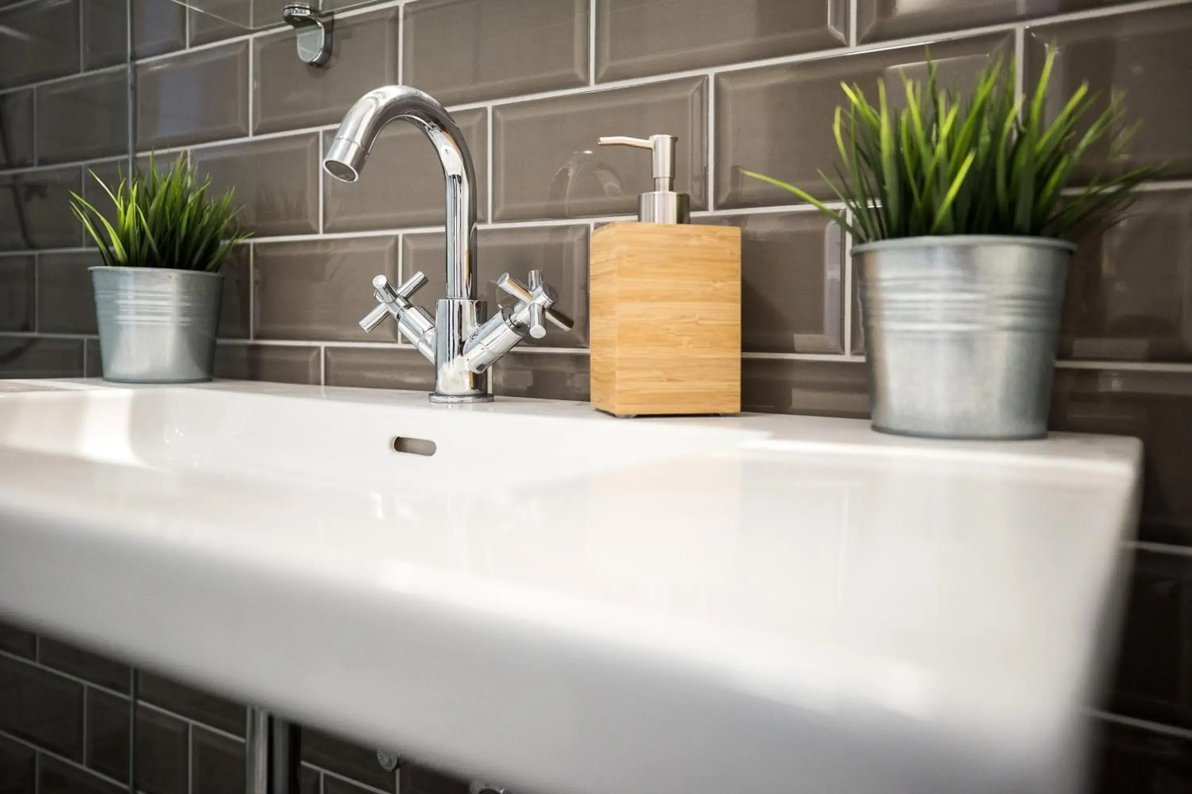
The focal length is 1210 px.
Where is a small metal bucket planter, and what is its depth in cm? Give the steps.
Location: (962, 334)
Opposite edges: (945, 436), (976, 236)
Apparent size = √((976 − 945)² + (436 − 236)²) = 202 px
Physical size ≈ 10.2 cm
Distance from the camera = focal length × physical size ÷ apparent size = 1210 × 10.2 ÷ 202 = 61.1 cm
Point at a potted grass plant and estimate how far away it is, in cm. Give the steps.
Location: (969, 243)
Opposite edges: (937, 436), (998, 61)
Apparent size = √((998 − 937)² + (436 − 61)²) = 380 px
Physical size ≈ 19.4 cm
Distance from the camera = focal length × physical size ÷ apparent size = 1210 × 19.4 ÷ 380 = 61.8 cm
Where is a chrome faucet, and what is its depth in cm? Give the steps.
Location: (461, 305)
Opposite edges: (378, 88), (490, 397)
Apparent size = √((490 − 378)² + (397 − 88)²) = 329 px
Physical size ≈ 23.2 cm
Distance from the camera = focal length × physical size ÷ apparent size = 1210 × 23.2 ÷ 329 = 85.3 cm
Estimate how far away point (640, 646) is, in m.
0.345
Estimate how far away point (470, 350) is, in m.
0.853
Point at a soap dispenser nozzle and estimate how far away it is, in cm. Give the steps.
Location: (663, 180)
Opposite edges: (640, 138), (675, 223)
Apparent size = √((675 − 640)² + (223 − 138)²) = 92 px
Physical size ≈ 5.5 cm
Distance from the camera = focal length × physical size ÷ apparent size = 1210 × 5.5 ÷ 92 = 72.3 cm
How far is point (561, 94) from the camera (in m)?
0.882
